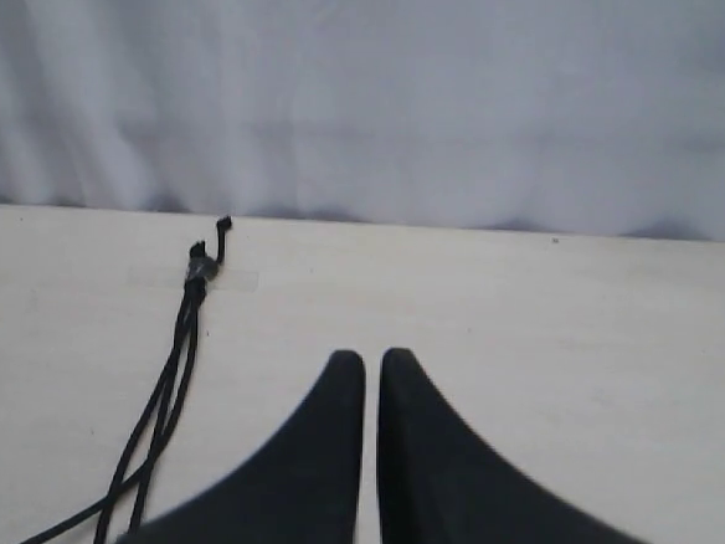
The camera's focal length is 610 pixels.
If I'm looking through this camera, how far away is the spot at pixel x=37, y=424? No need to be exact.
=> 515 mm
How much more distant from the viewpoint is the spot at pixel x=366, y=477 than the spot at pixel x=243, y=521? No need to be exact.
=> 413 mm
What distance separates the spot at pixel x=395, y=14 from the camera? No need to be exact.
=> 584 mm
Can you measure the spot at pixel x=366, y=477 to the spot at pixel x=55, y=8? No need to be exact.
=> 551 mm
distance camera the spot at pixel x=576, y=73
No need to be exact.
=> 602 mm
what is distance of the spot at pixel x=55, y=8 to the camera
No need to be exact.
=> 619 mm
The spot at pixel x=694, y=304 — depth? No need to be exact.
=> 621 mm
